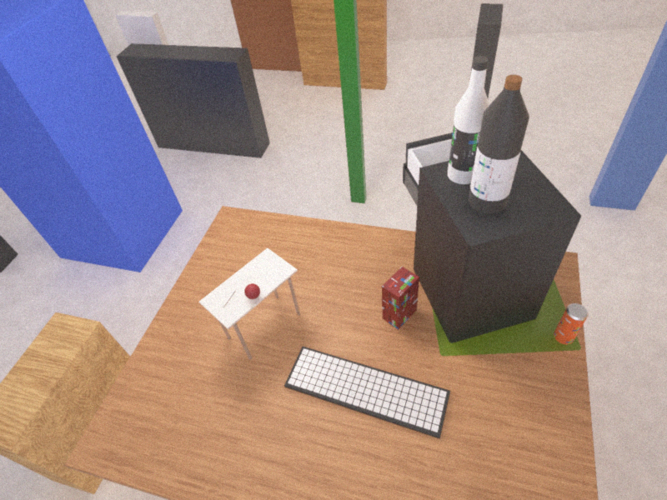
does the keyboard at column 370, row 391 exceed 0.68 meters in distance from the camera
(yes/no) yes
does point column 342, row 366 exceed 3.2 meters in distance from the camera
(yes/no) no
does point column 356, row 367 exceed 2.8 meters in distance from the camera
(yes/no) no
does the bottle at column 498, row 148 exceed 0.4 meters in distance from the camera
(yes/no) yes
does the ball at column 252, row 291 exceed 0.5 meters in distance from the camera
(yes/no) yes
